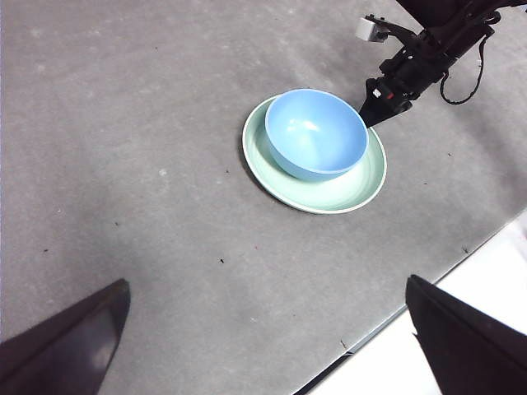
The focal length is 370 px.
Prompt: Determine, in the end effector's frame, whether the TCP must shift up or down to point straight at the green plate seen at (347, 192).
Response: down

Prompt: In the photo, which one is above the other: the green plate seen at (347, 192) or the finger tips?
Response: the green plate seen at (347, 192)

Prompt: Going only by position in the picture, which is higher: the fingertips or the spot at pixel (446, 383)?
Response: the fingertips

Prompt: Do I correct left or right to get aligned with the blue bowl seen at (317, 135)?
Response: right

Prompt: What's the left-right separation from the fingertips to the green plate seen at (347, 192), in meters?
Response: right: 0.103

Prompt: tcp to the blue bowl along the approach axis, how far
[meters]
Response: 0.424

